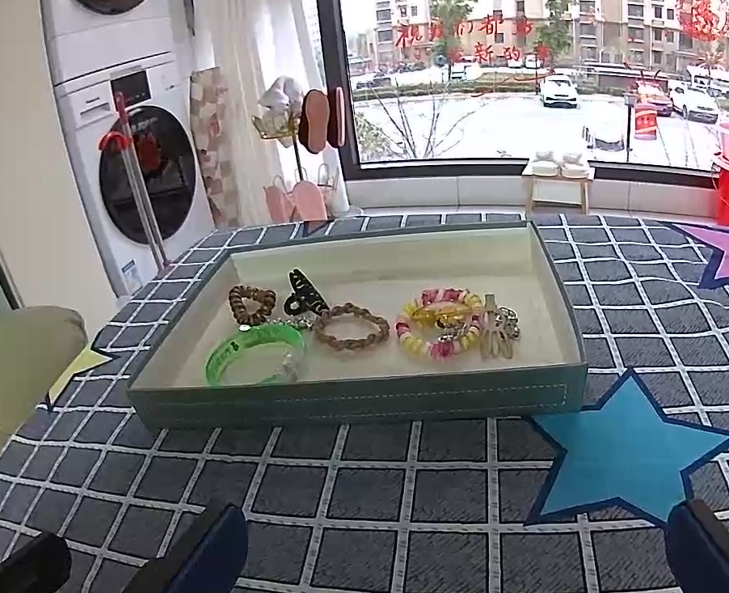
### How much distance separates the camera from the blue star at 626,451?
228 millimeters

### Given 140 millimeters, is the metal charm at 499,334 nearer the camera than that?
Nope

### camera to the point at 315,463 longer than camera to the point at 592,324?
Nope

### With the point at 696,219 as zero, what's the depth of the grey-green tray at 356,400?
-1494 millimeters

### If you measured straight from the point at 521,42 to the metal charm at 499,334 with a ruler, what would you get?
1884 millimeters

